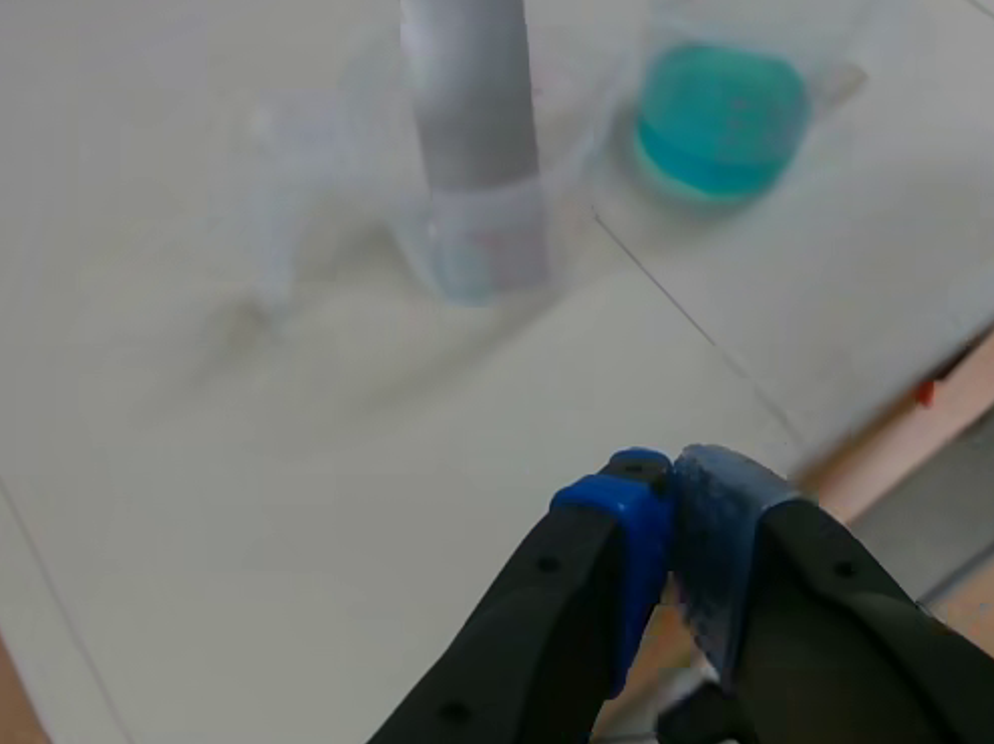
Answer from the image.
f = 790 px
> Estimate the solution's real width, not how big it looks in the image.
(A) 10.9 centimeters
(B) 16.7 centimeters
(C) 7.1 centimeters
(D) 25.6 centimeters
C
